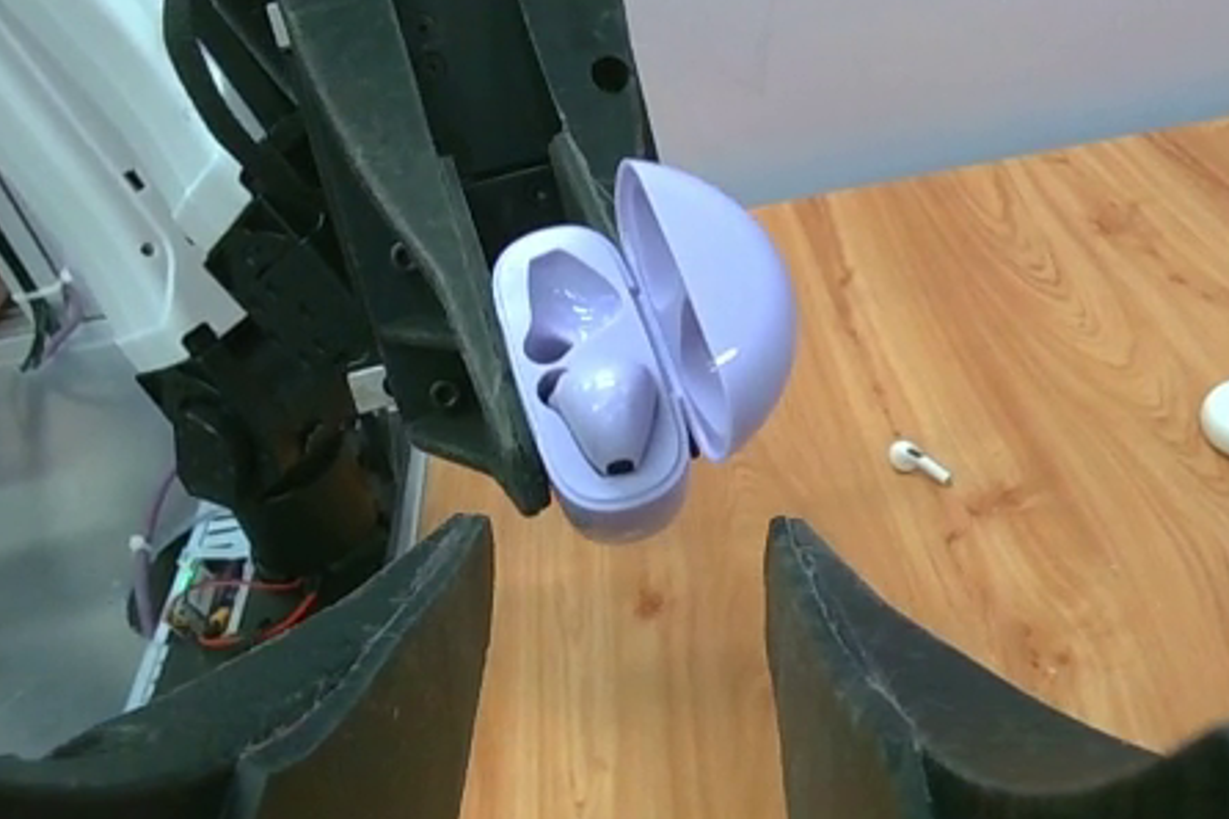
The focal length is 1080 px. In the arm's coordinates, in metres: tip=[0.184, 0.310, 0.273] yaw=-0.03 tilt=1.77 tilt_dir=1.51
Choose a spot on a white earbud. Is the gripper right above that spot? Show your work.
White earbud: at (604, 401)
Going straight down, the gripper lands at: (626, 542)
Offset right in the picture ≈ 0.000 m
Offset up in the picture ≈ 0.007 m
Picture right, in the arm's axes = (cos(yaw), sin(yaw)) = (cos(-0.03), sin(-0.03)) = (1.000, -0.030)
Picture up, in the arm's axes = (-sin(yaw), cos(yaw)) = (0.030, 1.000)
Move = offset right × picture right + offset up × picture up = 0.000 × (1.000, -0.030) + 0.007 × (0.030, 1.000) = (0.000, 0.007) m
New position = tip + move = (0.184, 0.310) + (0.000, 0.007) = (0.184, 0.317) m
Length of the move = √(0.000² + 0.007²) = 0.007 m
Lined up (within 0.02 m)? 0.007 < 0.02, so yes
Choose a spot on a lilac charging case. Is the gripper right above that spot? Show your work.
Lilac charging case: at (695, 304)
Going straight down, the gripper lands at: (626, 542)
Offset right in the picture ≈ 0.014 m
Offset up in the picture ≈ 0.011 m
Picture right, in the arm's axes = (cos(yaw), sin(yaw)) = (cos(-0.03), sin(-0.03)) = (1.000, -0.030)
Picture up, in the arm's axes = (-sin(yaw), cos(yaw)) = (0.030, 1.000)
Move = offset right × picture right + offset up × picture up = 0.014 × (1.000, -0.030) + 0.011 × (0.030, 1.000) = (0.014, 0.011) m
New position = tip + move = (0.184, 0.310) + (0.014, 0.011) = (0.198, 0.321) m
Length of the move = √(0.014² + 0.011²) = 0.018 m
Lined up (within 0.02 m)? 0.018 < 0.02, so yes
